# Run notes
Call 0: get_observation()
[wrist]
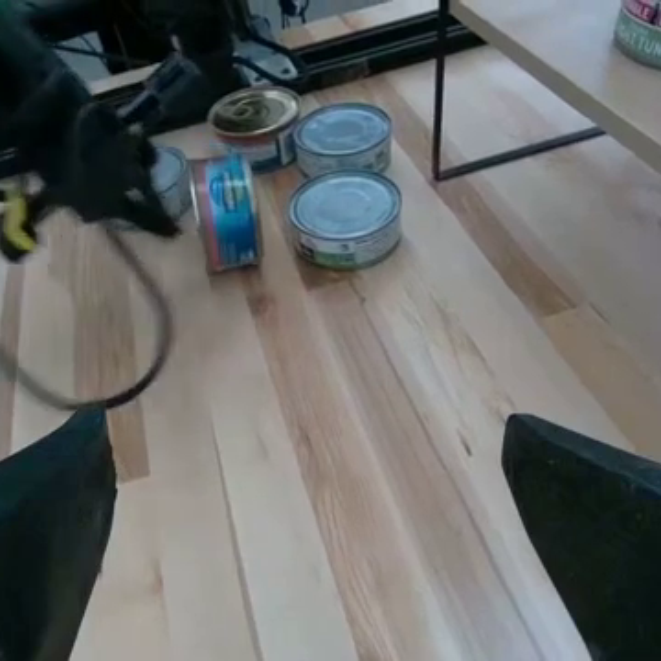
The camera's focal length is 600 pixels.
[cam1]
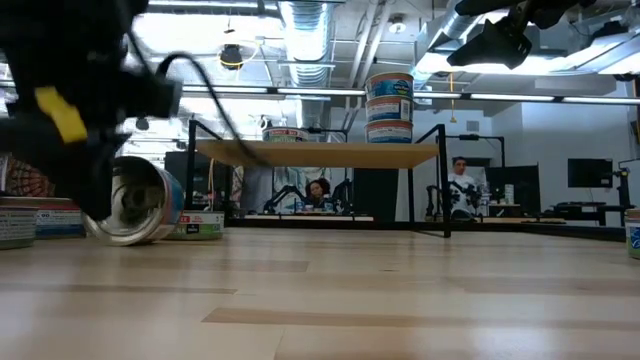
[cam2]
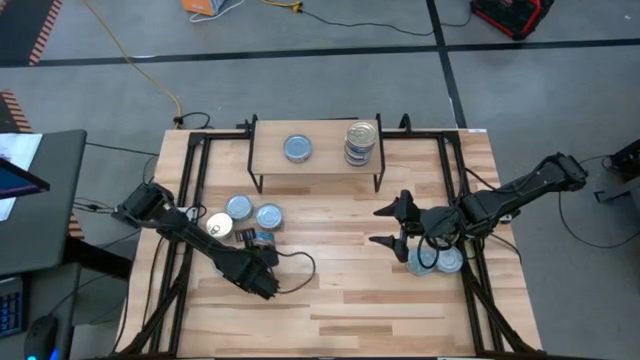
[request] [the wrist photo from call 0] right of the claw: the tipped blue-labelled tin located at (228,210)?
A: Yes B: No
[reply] B
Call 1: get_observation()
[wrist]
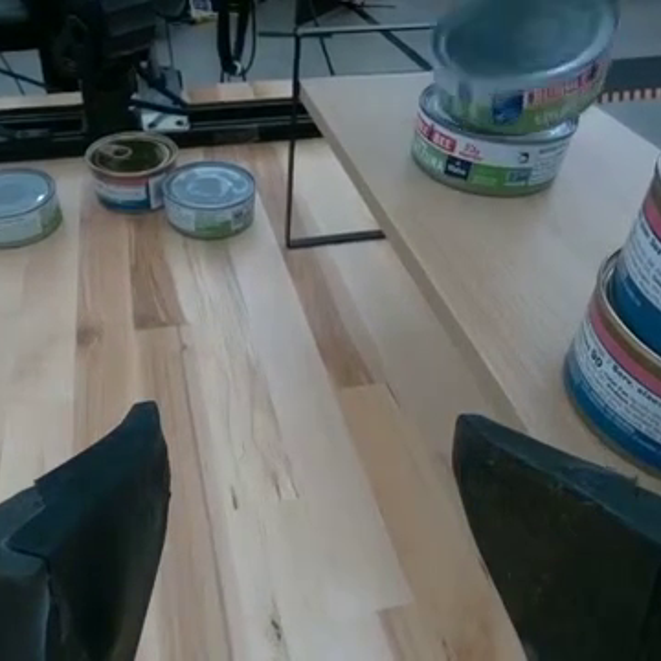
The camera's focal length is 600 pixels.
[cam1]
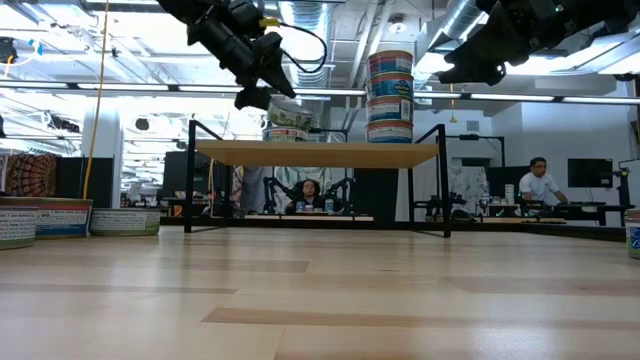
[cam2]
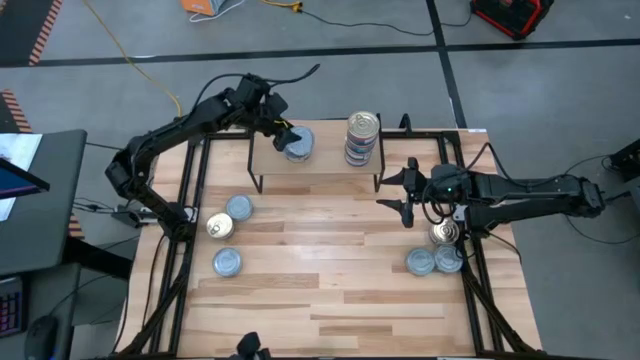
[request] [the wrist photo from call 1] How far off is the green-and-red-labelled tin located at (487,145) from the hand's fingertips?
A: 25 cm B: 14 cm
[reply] A
